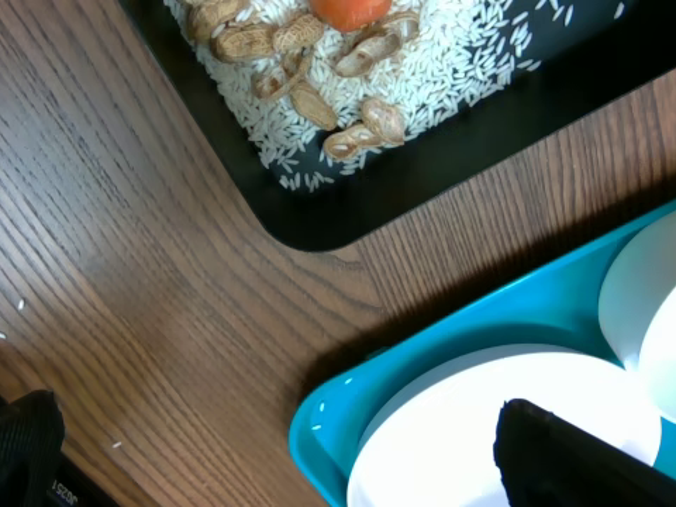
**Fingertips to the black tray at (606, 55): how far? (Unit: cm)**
18.5 centimetres.

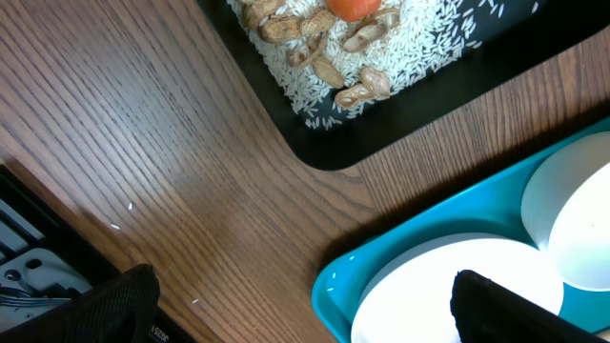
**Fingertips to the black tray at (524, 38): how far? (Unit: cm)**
18.4 centimetres.

